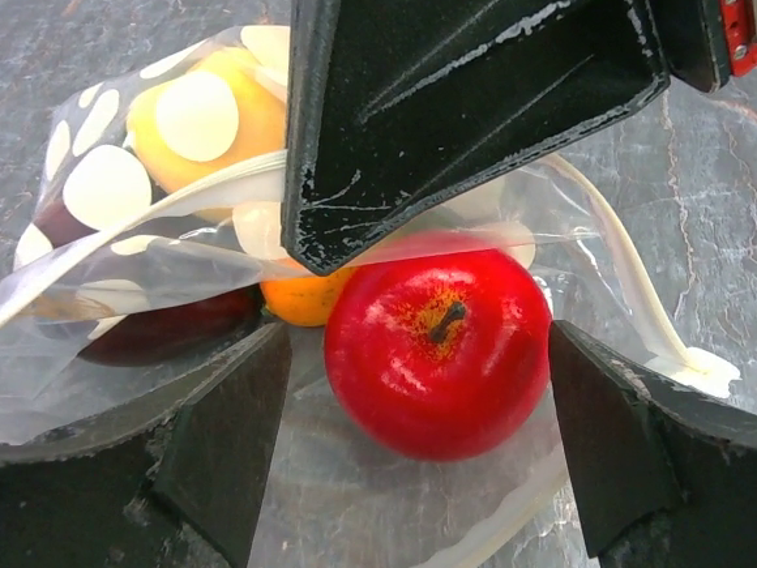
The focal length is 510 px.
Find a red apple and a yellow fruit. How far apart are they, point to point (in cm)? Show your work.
Red apple: pixel (437, 353), depth ≈ 15.7 cm
Yellow fruit: pixel (197, 116), depth ≈ 16.3 cm
Gap across the image ≈ 10.8 cm
Depth gap = 16.3 − 15.7 = 0.6 cm
Total distance = √(gap across the image² + depth gap²) = √(10.8² + 0.6²) = 10.8 cm
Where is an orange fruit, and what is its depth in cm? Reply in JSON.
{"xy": [298, 297], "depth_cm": 20.4}
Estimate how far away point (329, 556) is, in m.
0.187
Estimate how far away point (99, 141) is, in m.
0.183
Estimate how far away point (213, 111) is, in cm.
16.3
